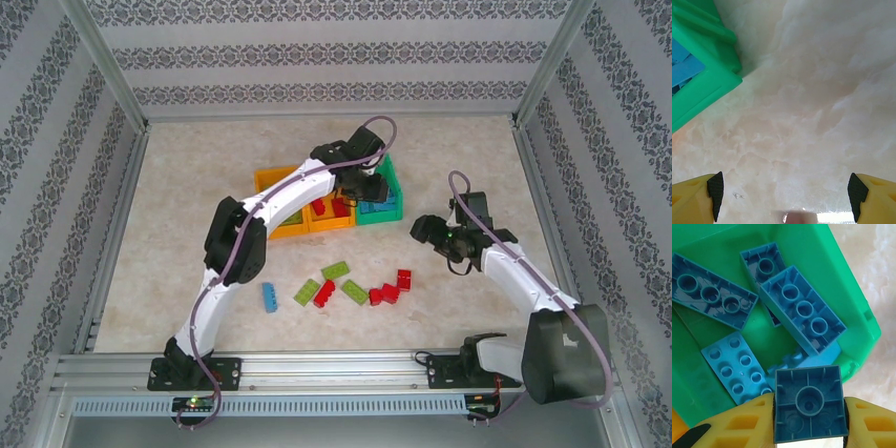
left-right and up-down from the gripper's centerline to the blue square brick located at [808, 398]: left: 1 millimeter, up: 11 millimeters
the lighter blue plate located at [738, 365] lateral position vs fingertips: left: 58 millimeters
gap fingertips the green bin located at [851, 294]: 71 millimeters
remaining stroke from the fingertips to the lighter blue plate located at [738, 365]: 52 millimeters
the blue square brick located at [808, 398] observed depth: 84 millimeters
